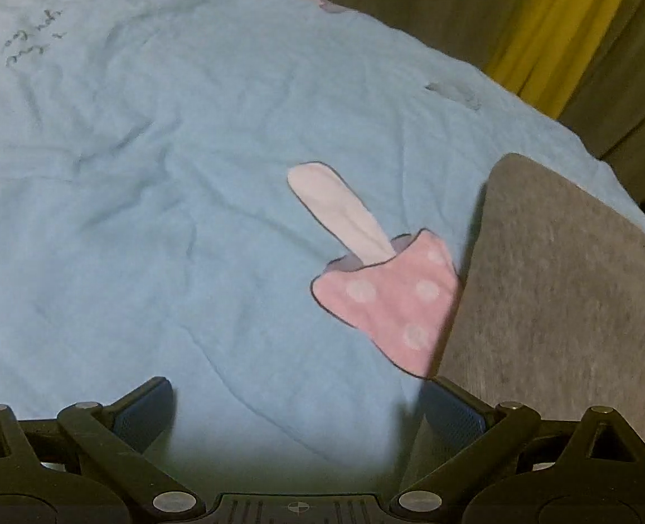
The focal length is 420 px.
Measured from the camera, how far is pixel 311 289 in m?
0.210

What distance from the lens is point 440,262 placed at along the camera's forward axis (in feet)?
0.834

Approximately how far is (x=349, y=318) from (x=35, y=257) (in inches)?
6.40

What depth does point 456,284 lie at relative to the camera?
248 millimetres

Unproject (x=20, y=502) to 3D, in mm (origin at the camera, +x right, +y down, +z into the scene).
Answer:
(-50, 40, 47)

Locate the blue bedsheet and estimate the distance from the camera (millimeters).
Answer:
[129, 163], 223 millimeters

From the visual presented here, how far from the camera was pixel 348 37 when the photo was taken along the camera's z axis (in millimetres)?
415

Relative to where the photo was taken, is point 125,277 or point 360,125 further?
point 360,125

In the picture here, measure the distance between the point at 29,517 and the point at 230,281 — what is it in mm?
158

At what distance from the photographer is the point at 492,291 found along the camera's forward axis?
21.8cm

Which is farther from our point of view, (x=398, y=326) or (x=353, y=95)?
(x=353, y=95)

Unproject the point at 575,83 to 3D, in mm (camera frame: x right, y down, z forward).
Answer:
(677, -480, 880)

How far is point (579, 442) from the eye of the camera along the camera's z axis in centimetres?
7.1

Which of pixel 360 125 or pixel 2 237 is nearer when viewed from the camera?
pixel 2 237

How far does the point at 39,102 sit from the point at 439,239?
0.965 feet

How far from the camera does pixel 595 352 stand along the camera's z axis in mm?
205

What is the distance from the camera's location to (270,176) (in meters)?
0.251

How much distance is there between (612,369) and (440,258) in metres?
0.134
